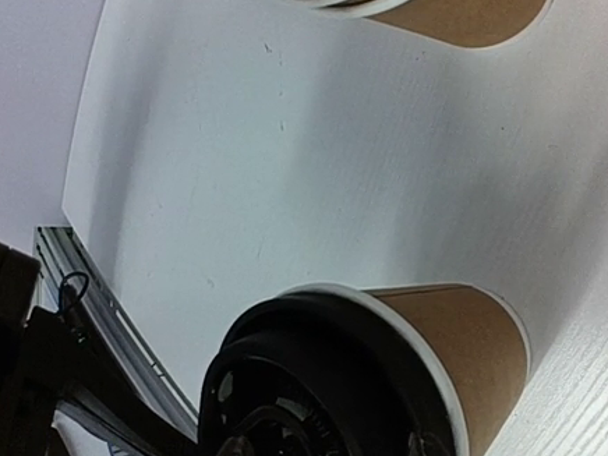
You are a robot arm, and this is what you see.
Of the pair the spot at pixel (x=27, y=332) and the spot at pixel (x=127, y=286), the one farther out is the spot at pixel (x=127, y=286).
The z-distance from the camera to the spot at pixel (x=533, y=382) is 17.7 centimeters.
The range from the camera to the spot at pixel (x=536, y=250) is 17.6 centimeters.
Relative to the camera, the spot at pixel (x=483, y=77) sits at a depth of 18.7 centimeters.
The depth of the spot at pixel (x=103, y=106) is 46.5 centimeters.
